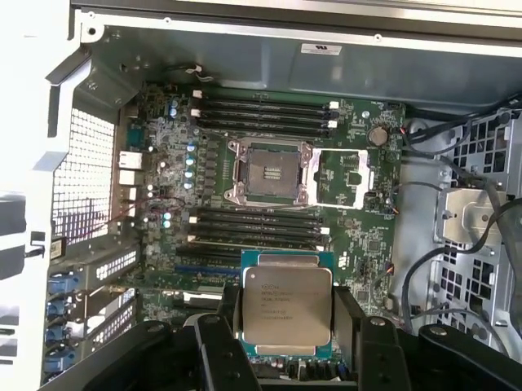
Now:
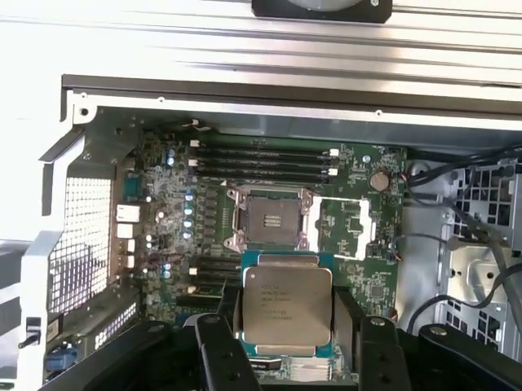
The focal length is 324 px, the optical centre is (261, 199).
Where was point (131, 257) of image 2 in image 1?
[132, 207]
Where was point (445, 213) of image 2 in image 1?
[442, 171]
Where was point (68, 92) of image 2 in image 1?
[77, 11]
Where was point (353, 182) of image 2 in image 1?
[352, 136]
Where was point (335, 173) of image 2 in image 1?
[335, 125]
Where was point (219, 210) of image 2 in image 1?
[220, 162]
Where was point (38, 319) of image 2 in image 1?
[43, 234]
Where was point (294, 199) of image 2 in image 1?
[294, 152]
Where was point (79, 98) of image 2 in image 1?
[87, 17]
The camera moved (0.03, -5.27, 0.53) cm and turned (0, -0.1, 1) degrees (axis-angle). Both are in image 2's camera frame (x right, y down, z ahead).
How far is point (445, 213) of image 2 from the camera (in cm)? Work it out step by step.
Same point in image 1: (442, 171)
Lens distortion: small
Without the rotation = (442, 171) rotated by (0, 0.1, -1) degrees = (442, 168)
Parallax in y = 168 − 213 = -45 px
Pixels from centre = 168 − 199 = -31 px
Depth = (focal length × move down − pixels from centre × move ahead) ÷ parallax = (324 × (-5.27) − (-31) × 0.53) ÷ (-45) = (-1707.48 − (-16.43)) ÷ (-45) = -1691.05 ÷ (-45) = 37.6 cm
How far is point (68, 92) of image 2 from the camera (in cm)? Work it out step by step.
Same point in image 1: (77, 11)
Lens distortion: small
Without the rotation = (77, 11) rotated by (0, 0.1, -1) degrees = (74, 14)
Parallax in y = 14 − 92 = -78 px
Pixels from centre = 14 − 199 = -185 px
Depth = (focal length × move down − pixels from centre × move ahead) ÷ parallax = (324 × (-5.27) − (-185) × 0.53) ÷ (-78) = (-1707.48 − (-98.05)) ÷ (-78) = -1609.43 ÷ (-78) = 20.6 cm
